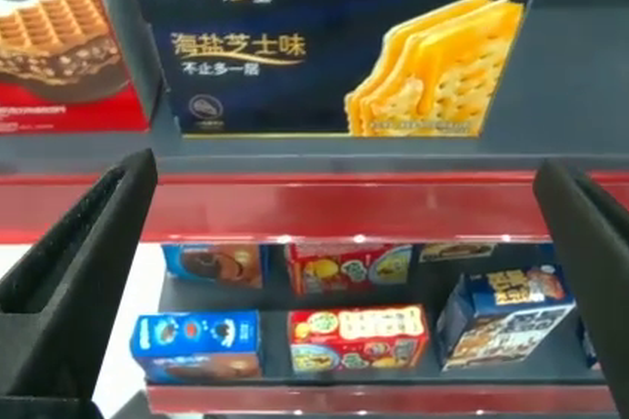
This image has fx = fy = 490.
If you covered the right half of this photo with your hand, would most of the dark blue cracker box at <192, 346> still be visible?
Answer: yes
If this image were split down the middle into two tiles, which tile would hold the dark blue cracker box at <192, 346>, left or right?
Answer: left
